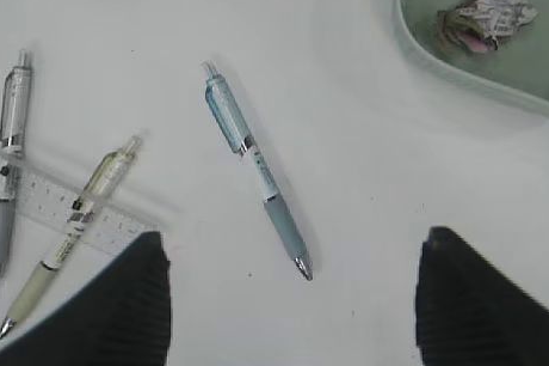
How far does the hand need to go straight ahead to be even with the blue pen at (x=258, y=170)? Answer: 22.0 centimetres along the approach axis.
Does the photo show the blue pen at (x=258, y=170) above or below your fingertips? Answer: In the photo, the blue pen at (x=258, y=170) is above the fingertips.
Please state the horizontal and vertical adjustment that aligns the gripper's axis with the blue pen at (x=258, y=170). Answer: The gripper should go 1.6 centimetres left and 10.3 centimetres down.
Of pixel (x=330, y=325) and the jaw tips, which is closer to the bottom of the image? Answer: Pixel (x=330, y=325) is nearer the bottom of the image than the jaw tips.
